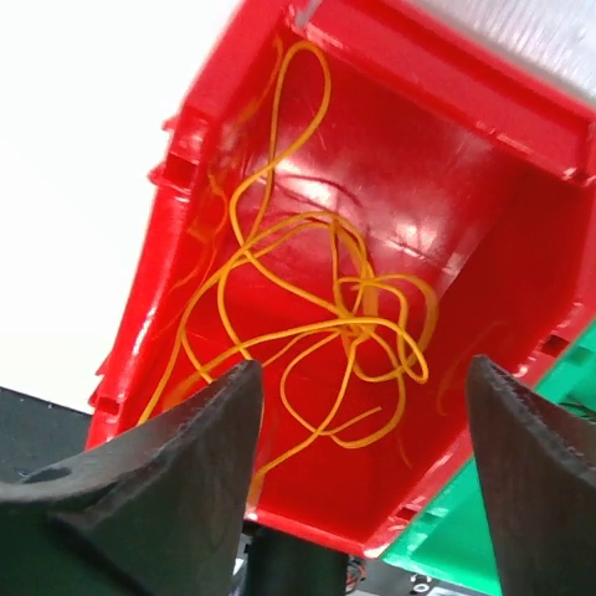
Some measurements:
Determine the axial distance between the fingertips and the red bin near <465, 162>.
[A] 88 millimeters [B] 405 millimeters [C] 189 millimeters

A

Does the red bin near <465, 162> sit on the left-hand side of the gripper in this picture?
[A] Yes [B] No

B

